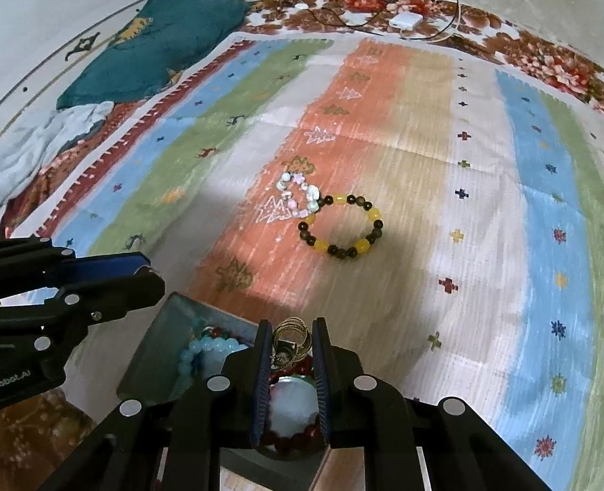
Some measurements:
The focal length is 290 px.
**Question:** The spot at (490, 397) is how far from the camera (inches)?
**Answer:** Its depth is about 7 inches.

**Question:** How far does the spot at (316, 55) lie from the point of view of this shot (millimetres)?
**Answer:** I'd estimate 526 millimetres.

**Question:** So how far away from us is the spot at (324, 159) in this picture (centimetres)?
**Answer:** 34 centimetres.

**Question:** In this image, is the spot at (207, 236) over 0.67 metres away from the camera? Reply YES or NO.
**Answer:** NO

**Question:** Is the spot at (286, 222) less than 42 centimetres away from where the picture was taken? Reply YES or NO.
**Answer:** YES

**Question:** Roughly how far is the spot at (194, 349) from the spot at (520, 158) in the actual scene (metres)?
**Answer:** About 0.46 metres apart.

